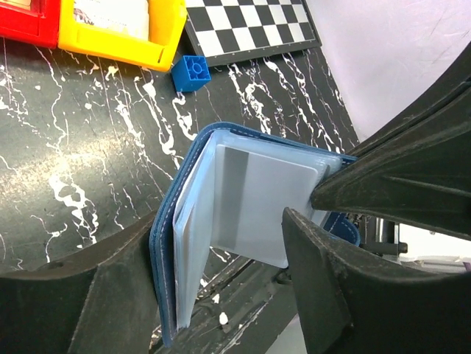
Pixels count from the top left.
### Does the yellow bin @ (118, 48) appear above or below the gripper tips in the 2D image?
In the 2D image, the yellow bin @ (118, 48) is above the gripper tips.

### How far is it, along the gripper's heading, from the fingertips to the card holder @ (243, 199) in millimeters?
12 millimetres more.

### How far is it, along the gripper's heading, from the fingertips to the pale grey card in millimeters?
11 millimetres more.

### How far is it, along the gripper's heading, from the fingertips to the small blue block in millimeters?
254 millimetres more.

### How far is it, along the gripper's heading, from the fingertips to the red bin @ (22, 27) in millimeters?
191 millimetres more.

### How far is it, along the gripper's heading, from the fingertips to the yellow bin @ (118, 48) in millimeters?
223 millimetres more.

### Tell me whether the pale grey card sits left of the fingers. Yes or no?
No.

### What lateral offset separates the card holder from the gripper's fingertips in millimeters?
I'd say 9 millimetres to the right.

